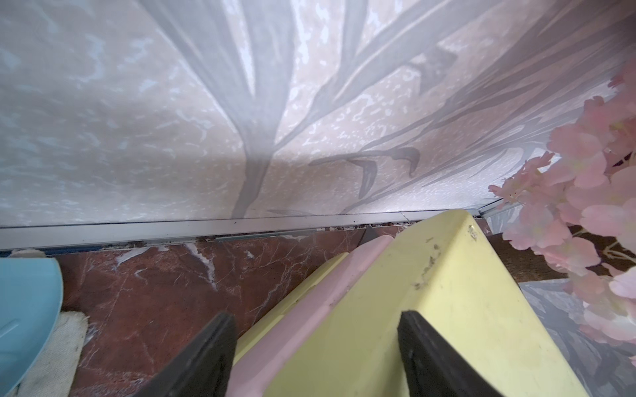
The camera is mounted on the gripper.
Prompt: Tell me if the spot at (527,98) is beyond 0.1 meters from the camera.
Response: yep

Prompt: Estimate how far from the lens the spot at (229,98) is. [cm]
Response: around 16 centimeters

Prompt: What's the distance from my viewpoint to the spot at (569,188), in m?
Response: around 0.17 meters

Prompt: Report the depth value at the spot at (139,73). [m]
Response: around 0.13 meters

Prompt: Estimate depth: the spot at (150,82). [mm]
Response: around 141 millimeters

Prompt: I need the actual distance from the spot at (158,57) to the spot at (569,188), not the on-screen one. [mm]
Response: around 294 millimeters

